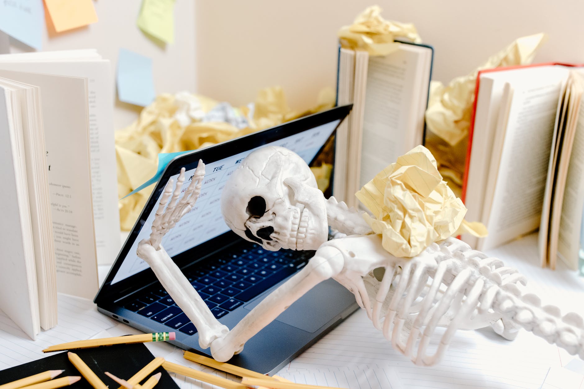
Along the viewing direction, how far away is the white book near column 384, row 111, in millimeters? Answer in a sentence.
The distance from the camera to the white book near column 384, row 111 is 1196 mm.

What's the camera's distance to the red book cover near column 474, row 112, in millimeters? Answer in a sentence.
The estimated depth of the red book cover near column 474, row 112 from the camera is 1096 mm.

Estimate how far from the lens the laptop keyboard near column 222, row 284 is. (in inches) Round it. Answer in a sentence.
The range from the camera to the laptop keyboard near column 222, row 284 is 41 in.

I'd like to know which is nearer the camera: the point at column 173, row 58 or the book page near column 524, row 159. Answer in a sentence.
In the depth comparison of the point at column 173, row 58 and the book page near column 524, row 159, the closer one is the book page near column 524, row 159.

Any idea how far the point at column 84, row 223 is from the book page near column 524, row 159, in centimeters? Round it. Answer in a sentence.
Measured in 3D, the distance from the point at column 84, row 223 to the book page near column 524, row 159 is 60 cm.

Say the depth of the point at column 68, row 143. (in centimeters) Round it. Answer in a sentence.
The point at column 68, row 143 is at a depth of 98 cm.

